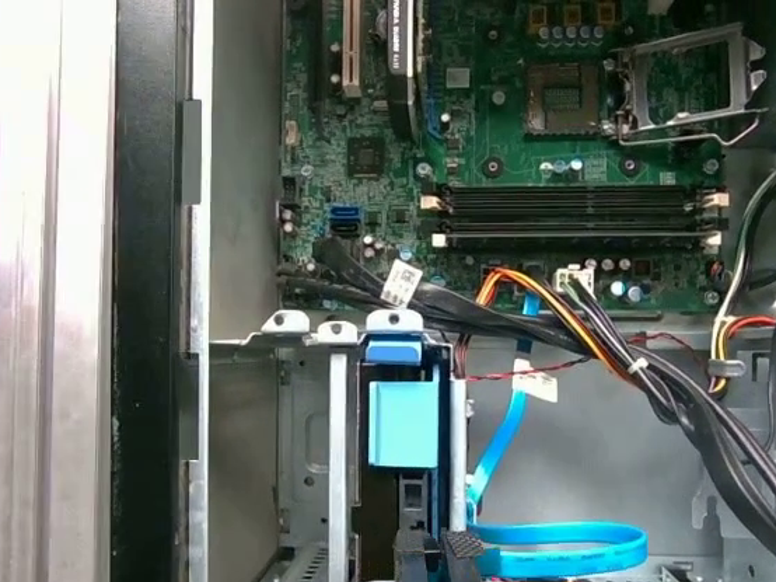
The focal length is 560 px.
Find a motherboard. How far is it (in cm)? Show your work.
Location: (460, 143)
Endpoints: (284, 153), (722, 159)
Apparent size = √((722 − 284)² + (159 − 153)²) = 438 px
Actual size ≈ 24.5 cm
Distance = focal length × actual size / apparent size = 560 × 24.5 / 438 = 31.3 cm
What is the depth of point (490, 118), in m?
0.313
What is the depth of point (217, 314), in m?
0.234
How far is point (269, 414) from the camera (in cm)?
31.3
